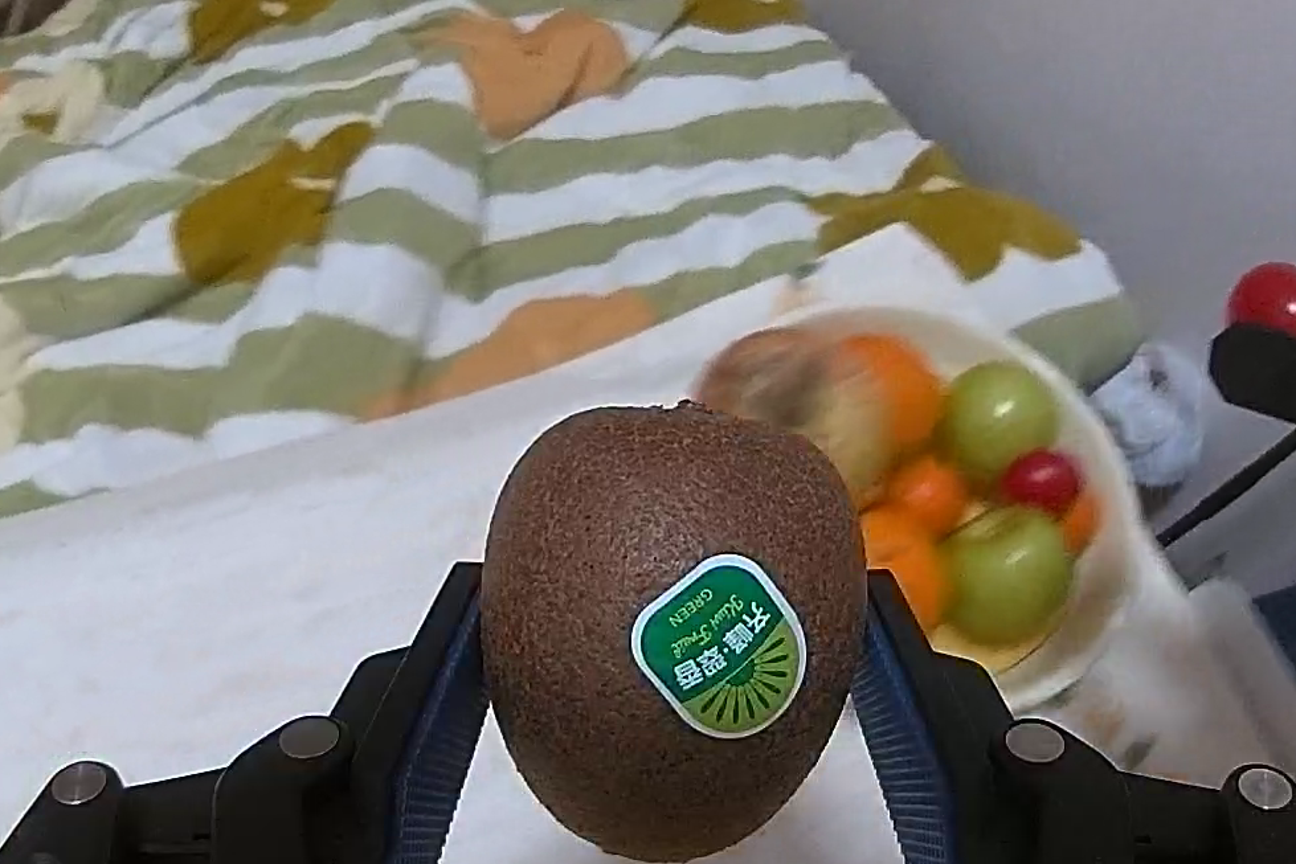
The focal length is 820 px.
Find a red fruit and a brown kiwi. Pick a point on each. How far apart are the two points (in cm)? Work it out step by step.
Red fruit: at (1279, 297), depth: about 14.4 cm
Brown kiwi: at (610, 512), depth: about 9.3 cm
Offset across the image: about 14.5 cm
Depth offset = 14.4 - 9.3 = 5.1 cm
Straight-line distance = sqrt(offset across the image^2 + depth offset^2) = sqrt(14.5^2 + 5.1^2) = 15.4 cm
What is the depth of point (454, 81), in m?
0.745
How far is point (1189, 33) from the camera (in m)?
0.651
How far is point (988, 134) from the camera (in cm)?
97.0
